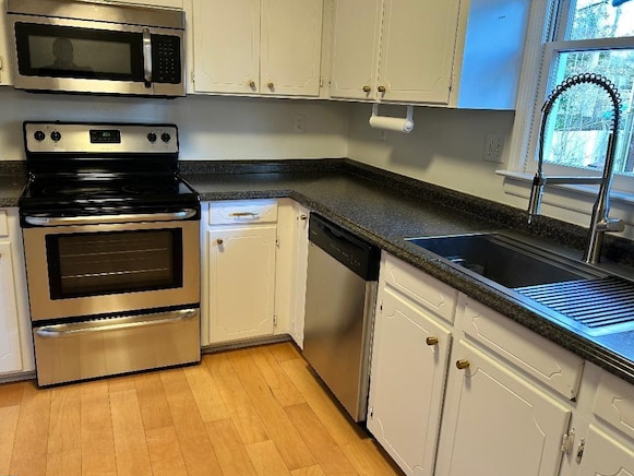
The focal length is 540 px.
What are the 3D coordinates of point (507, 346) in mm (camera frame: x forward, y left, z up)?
(1416, -500, -284)

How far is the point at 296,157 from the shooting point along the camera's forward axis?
3260 mm

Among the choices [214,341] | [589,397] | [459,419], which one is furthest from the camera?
[214,341]

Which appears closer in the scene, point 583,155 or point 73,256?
point 583,155

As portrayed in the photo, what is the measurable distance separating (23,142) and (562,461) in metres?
2.66

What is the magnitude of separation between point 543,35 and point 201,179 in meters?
1.77

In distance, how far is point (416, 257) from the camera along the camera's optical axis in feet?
5.68

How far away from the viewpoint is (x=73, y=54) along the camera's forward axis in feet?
7.74

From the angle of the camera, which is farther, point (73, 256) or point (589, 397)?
point (73, 256)

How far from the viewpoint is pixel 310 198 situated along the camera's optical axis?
2.50 meters

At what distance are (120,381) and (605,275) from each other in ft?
6.92

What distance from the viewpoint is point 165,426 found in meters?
2.24

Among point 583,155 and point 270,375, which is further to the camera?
point 270,375

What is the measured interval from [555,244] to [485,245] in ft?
0.79

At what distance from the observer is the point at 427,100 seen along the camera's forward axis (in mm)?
2163

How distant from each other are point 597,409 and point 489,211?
46.6 inches

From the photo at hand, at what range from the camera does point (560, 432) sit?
1.27 m

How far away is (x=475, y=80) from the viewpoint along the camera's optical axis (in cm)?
201

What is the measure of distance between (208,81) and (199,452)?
1726 mm

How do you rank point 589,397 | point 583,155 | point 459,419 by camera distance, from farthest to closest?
point 583,155, point 459,419, point 589,397

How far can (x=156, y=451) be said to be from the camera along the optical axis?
2.09m

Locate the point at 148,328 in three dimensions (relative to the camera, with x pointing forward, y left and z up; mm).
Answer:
(2543, 802, -429)

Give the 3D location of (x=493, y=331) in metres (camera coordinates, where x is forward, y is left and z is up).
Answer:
(1.46, -0.48, -0.25)
